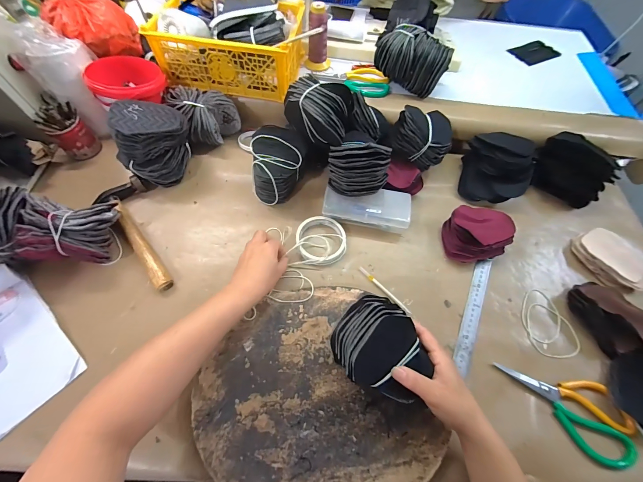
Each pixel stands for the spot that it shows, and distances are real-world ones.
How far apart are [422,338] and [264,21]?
24.33 inches

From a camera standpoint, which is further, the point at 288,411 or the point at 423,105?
the point at 423,105

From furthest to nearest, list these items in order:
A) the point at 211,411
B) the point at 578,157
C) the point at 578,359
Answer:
the point at 578,157
the point at 578,359
the point at 211,411

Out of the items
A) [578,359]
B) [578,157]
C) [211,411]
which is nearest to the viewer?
[211,411]

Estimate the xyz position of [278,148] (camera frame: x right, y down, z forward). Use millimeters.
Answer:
(-80, -173, 517)

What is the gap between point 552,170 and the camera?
1.856 feet

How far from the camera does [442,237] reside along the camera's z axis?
530 mm

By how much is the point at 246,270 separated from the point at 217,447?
0.224 metres

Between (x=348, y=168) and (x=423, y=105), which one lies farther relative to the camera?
(x=423, y=105)

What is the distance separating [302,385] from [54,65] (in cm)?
70.0

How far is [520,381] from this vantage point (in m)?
0.416

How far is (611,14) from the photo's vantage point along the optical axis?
4.085 ft

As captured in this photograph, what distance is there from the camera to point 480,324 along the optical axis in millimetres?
460

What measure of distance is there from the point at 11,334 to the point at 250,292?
13.93 inches

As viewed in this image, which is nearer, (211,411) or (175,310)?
(211,411)

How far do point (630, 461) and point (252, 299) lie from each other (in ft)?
1.782

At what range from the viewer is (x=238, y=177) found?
1.928 feet

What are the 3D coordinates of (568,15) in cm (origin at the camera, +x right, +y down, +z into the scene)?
(121.9, -111.0, 136.8)

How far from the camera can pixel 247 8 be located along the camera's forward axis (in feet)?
1.762

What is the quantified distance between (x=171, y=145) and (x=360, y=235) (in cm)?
39.2

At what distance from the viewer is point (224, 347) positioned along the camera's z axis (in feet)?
1.340

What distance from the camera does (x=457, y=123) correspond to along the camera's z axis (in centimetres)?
60.0

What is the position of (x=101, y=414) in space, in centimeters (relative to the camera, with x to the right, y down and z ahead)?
(-21.8, 17.2, 27.5)
